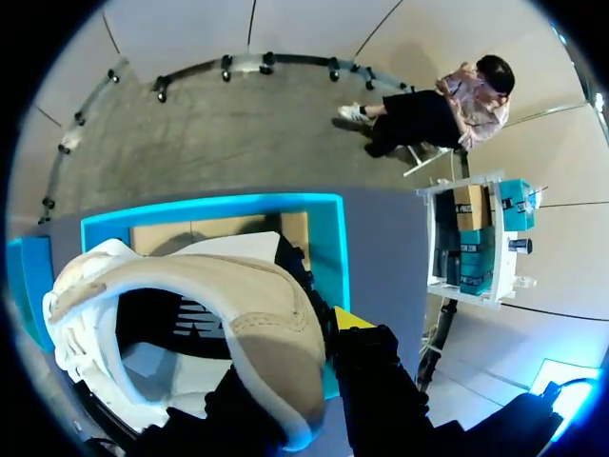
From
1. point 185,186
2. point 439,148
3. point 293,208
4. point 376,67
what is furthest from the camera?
point 376,67

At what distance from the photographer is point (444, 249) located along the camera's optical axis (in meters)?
1.25

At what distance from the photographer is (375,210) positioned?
0.42 meters

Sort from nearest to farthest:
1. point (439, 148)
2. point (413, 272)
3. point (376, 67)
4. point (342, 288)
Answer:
point (342, 288) → point (413, 272) → point (439, 148) → point (376, 67)

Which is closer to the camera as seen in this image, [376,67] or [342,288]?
[342,288]

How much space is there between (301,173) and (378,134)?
59.0 cm

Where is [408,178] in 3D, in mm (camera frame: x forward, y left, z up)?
(1441, -721, 443)

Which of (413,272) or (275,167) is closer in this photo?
(413,272)

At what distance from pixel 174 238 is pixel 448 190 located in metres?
1.49

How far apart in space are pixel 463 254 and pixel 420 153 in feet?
3.09

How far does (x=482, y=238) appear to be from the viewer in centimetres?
97.5

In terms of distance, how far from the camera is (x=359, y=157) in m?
1.29

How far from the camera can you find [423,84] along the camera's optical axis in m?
1.32

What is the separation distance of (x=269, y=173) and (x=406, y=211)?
2.865 ft

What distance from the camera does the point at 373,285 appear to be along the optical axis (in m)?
0.42

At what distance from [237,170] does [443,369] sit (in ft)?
7.90

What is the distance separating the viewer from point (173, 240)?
28.4 centimetres

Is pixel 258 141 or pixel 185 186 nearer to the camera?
pixel 185 186

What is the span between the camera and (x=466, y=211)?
100.3 centimetres

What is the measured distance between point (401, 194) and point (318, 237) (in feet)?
0.85

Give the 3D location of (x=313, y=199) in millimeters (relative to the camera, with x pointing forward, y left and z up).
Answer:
(226, 5, 39)

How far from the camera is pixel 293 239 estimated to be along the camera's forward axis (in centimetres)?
35.4

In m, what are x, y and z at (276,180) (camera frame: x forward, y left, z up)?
(1.118, 0.242, 0.311)
